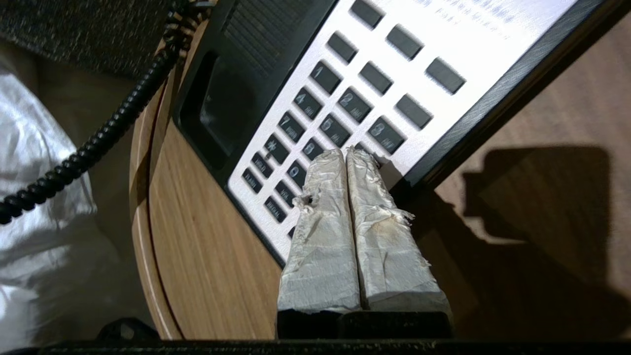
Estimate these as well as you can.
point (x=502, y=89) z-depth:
11.1 centimeters
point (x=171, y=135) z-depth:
26.5 centimeters
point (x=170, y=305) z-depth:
27.8 centimeters
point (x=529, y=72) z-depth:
10.7 centimeters
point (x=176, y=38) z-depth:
24.0 centimeters
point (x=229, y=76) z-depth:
18.5 centimeters
